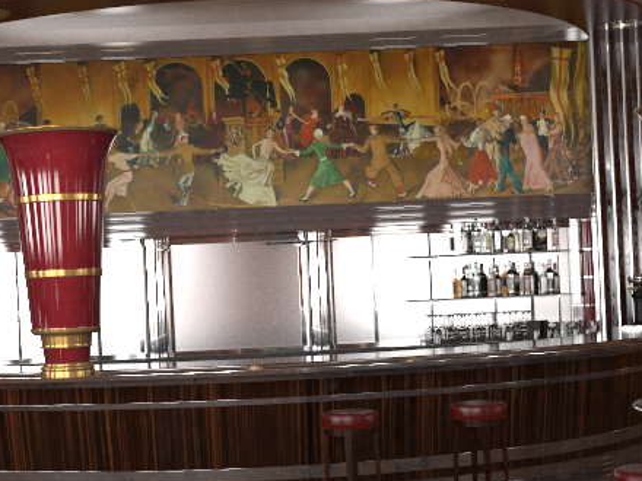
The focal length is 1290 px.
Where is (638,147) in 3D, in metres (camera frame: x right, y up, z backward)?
(2.68, 0.78, -11.43)

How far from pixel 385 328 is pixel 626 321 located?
2042 millimetres

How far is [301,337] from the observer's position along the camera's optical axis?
1141 cm

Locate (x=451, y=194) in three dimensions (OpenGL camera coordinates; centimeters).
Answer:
(112, 39, -1143)

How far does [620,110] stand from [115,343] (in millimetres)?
4788

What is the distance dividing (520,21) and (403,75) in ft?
3.61

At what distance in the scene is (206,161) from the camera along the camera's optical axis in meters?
11.2

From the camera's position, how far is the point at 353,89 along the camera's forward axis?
37.3 feet

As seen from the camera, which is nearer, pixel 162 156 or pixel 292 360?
pixel 292 360

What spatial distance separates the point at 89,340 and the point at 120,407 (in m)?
4.39

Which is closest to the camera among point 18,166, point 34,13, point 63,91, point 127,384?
point 18,166

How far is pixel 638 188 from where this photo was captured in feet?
37.5

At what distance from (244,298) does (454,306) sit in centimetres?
186

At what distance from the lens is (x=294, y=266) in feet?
37.5

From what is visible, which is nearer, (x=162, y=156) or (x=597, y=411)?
(x=597, y=411)

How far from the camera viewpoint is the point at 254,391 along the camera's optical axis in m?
8.19

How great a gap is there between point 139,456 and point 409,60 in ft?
15.6

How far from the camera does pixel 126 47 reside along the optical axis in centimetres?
1103

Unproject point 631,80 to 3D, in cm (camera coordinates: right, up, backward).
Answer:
(263, 136, -1148)

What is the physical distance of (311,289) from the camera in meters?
11.3

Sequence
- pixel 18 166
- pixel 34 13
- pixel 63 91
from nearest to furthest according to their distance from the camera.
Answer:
pixel 18 166, pixel 34 13, pixel 63 91

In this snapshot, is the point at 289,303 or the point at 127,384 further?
the point at 289,303

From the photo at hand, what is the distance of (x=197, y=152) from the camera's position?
11.2 m
